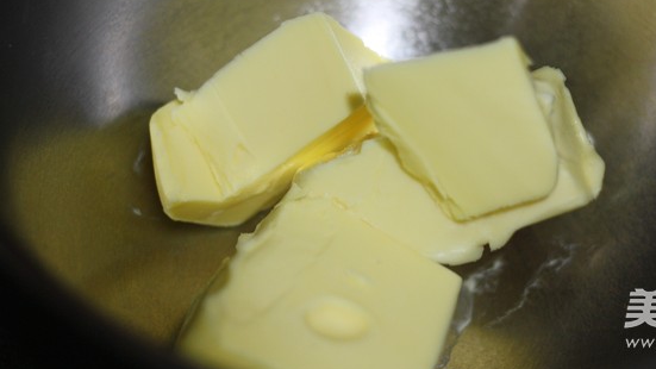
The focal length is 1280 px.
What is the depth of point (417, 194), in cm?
29.9
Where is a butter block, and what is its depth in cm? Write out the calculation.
Location: (420, 211)
Edges: (282, 201), (601, 161)
Span in pixels = sqrt((601 - 282)^2 + (201 - 161)^2) = 321 px
Physical span ≈ 7.5 cm
Distance from the camera = focal length * physical span / span in pixels = 1280 * 7.5 / 321 = 29.9 cm
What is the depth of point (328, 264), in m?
0.282
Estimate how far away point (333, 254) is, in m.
0.284
